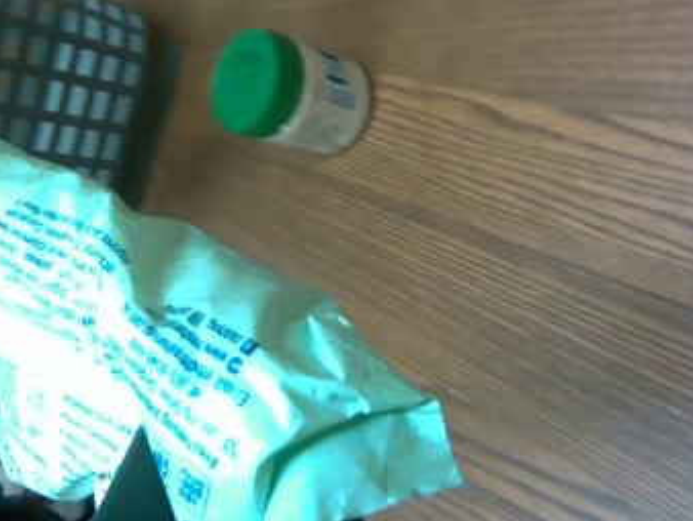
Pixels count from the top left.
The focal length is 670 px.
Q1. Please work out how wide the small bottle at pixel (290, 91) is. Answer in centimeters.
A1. Just about 6.0 centimeters.

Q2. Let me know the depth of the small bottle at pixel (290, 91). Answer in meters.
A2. About 0.389 meters.

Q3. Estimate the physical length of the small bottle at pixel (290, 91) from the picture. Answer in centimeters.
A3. About 9.9 centimeters.

